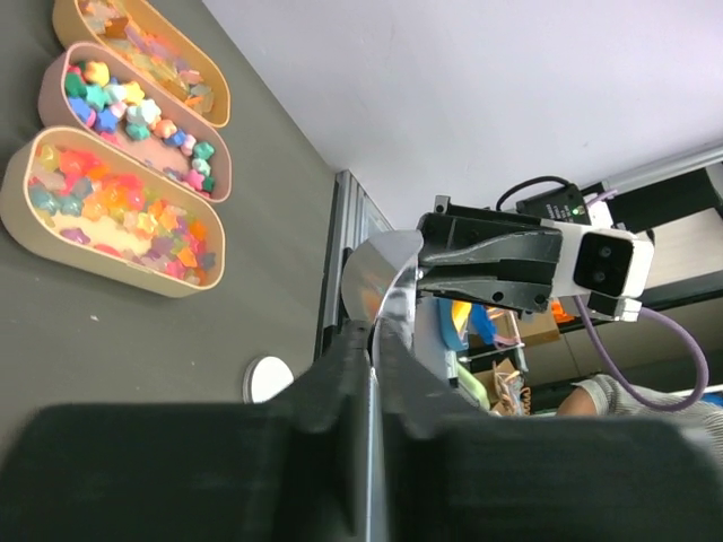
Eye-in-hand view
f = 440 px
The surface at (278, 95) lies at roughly 80.3 centimeters from the camera.
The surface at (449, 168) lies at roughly 95.0 centimeters from the camera.
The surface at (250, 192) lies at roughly 61.6 centimeters from the camera.
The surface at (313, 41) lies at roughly 73.8 centimeters from the camera.
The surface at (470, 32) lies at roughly 71.8 centimeters from the camera.
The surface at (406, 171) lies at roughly 96.0 centimeters from the camera.
